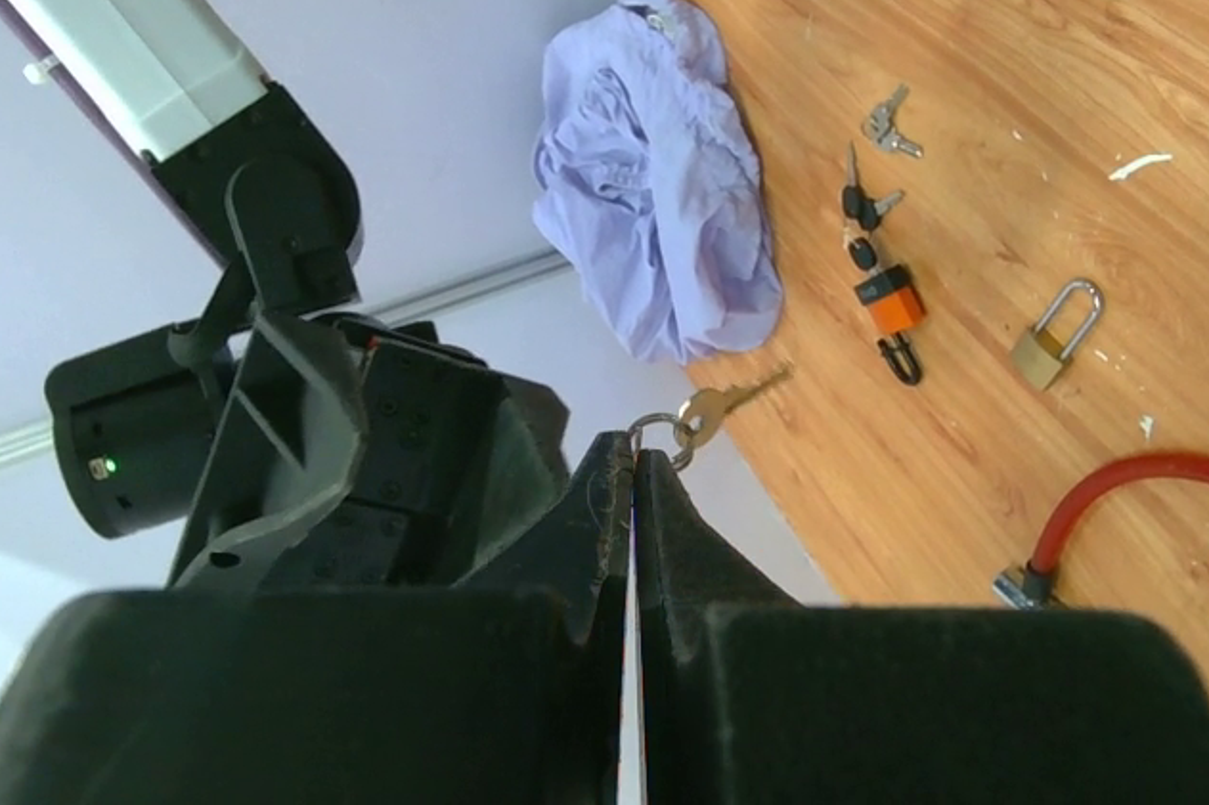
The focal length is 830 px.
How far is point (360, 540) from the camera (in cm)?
25.1
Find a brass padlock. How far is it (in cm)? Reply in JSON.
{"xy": [1045, 354], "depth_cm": 46.0}
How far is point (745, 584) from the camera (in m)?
0.09
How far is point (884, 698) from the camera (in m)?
0.03
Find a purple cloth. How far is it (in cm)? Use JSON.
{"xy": [611, 87], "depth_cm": 81.3}
